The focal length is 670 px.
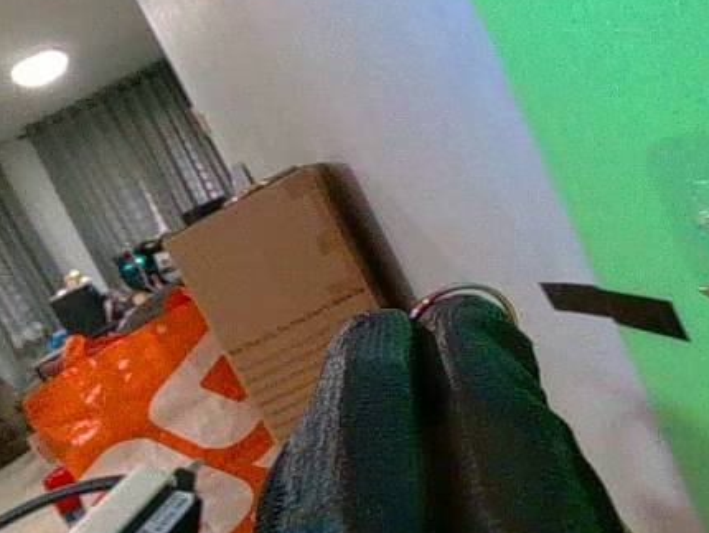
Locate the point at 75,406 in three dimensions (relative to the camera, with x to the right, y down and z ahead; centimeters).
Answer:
(-37.5, 18.9, 89.1)

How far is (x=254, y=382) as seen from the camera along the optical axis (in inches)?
28.39

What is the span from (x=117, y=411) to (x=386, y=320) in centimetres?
88.3

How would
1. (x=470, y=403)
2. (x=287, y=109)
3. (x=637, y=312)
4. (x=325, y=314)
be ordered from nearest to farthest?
(x=470, y=403) → (x=637, y=312) → (x=325, y=314) → (x=287, y=109)

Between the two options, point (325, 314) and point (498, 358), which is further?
point (325, 314)

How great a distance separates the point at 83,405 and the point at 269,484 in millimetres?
911

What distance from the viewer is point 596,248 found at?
0.920 feet

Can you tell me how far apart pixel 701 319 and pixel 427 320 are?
0.589ft

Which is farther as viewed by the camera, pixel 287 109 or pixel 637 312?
pixel 287 109

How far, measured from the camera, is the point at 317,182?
69.9cm

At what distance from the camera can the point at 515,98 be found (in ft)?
0.939

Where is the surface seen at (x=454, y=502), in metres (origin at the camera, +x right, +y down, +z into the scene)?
(0.009, 0.022, 0.061)

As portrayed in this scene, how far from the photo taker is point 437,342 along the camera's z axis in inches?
3.13

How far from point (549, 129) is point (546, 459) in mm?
227

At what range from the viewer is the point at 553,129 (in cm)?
26.6

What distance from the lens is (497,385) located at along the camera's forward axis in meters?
0.069

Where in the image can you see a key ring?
(467, 287)

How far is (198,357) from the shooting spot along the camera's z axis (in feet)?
2.900
